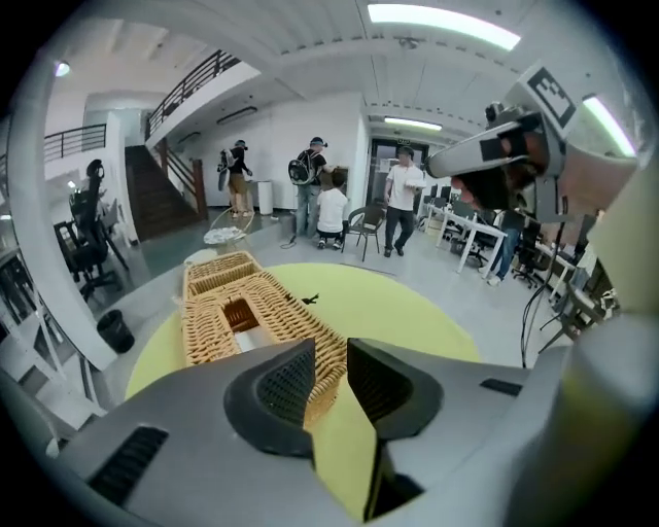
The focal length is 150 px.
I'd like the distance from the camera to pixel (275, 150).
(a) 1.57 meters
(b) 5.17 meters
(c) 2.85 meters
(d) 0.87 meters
c

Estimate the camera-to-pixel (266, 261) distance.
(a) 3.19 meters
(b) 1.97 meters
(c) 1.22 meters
b

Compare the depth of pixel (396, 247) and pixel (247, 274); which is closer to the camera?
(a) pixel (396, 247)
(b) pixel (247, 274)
b

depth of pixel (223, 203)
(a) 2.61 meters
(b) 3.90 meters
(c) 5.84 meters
b

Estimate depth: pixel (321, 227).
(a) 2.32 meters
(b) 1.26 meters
a

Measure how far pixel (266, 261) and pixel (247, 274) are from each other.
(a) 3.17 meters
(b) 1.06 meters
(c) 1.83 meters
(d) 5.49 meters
c

